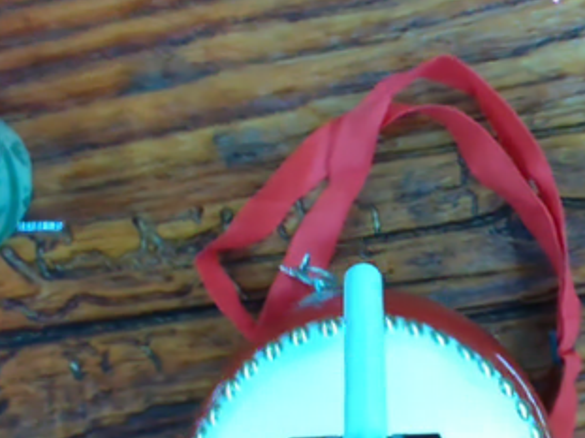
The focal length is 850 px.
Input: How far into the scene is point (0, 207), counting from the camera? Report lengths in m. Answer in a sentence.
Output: Measured from the camera, point (0, 207) is 0.478 m away.
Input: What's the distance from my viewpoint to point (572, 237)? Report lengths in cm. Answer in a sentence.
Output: From where the picture was taken, point (572, 237) is about 47.4 cm away.
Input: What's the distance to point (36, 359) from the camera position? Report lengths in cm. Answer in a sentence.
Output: Looking through the camera, point (36, 359) is about 50.8 cm away.
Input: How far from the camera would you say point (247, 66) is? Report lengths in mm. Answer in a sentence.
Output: Seen from the camera, point (247, 66) lies at a depth of 499 mm.
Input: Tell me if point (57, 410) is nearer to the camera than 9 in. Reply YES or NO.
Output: NO
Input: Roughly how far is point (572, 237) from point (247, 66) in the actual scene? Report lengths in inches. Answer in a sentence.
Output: As the crow flies, point (572, 237) to point (247, 66) is 8.4 in.
